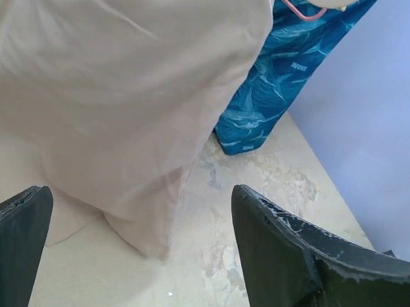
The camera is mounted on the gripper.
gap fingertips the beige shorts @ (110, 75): 4.7 inches
